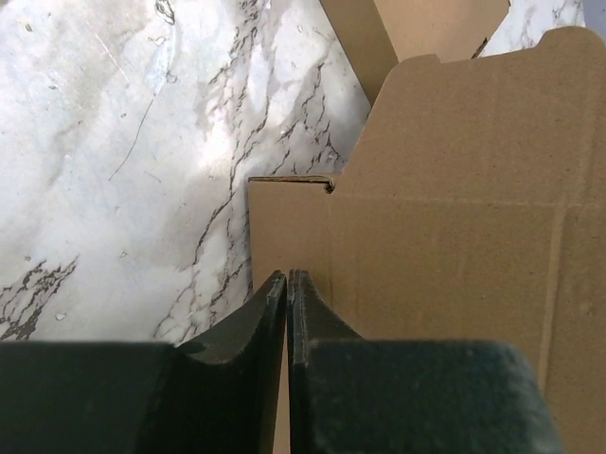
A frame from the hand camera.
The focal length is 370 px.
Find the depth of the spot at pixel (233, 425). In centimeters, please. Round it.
Somewhere near 5cm.
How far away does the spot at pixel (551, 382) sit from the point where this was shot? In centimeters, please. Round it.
About 10cm.
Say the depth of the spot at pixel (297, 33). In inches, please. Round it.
Looks like 7in.
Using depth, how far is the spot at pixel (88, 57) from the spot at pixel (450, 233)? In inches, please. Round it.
Looks like 5in.
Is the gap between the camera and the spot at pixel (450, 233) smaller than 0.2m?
Yes
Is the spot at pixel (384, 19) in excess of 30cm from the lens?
No
